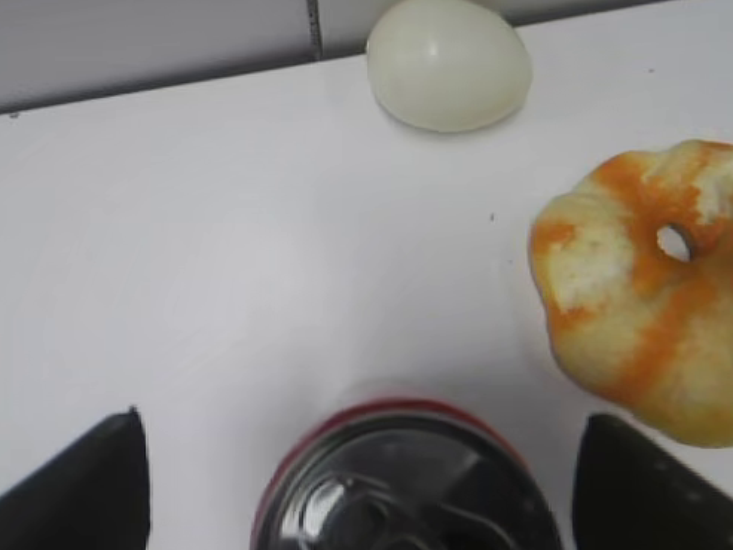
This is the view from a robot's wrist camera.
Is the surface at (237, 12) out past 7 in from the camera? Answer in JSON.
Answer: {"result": true}
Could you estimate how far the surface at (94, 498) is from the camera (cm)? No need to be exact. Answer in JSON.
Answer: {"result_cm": 10}
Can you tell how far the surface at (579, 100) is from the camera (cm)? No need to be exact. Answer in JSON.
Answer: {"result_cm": 29}
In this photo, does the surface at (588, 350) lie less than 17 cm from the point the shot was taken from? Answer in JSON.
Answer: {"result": false}
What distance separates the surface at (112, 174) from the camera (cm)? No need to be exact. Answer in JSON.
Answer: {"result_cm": 28}
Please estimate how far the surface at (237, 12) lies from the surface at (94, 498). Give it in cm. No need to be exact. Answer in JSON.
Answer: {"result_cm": 20}
